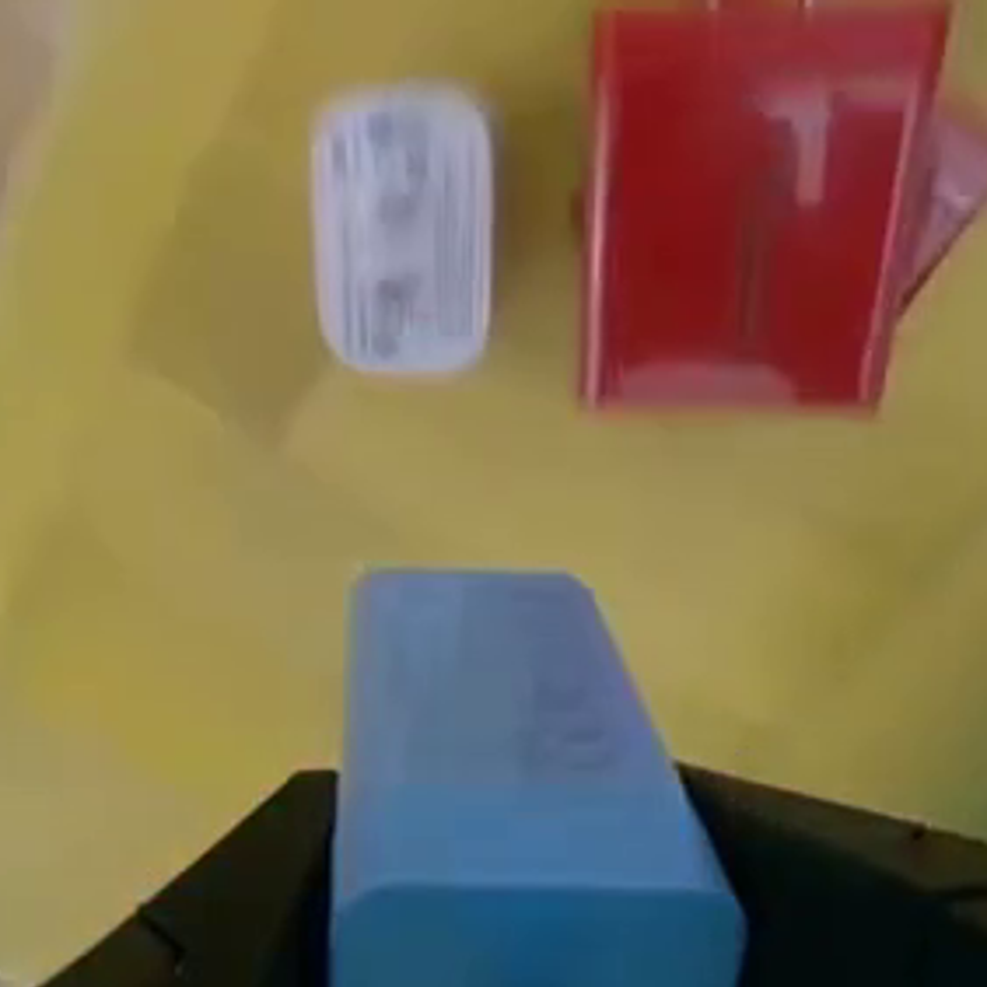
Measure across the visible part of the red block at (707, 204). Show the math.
Real span ≈ 4.7 cm
Endpoints: (589, 201), (922, 210)
Apparent span = √((922 - 589)² + (210 - 201)²) = 333 px
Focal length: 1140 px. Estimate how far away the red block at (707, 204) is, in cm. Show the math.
Depth = focal length × real span / apparent span = 1140 × 4.7 / 333 = 16.1 cm
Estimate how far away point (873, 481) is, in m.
0.22
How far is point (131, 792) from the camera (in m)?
0.29
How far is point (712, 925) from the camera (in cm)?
7.7
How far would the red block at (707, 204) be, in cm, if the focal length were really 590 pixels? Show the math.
Depth = focal length × real span / apparent span = 590 × 4.7 / 333 = 8.3 cm
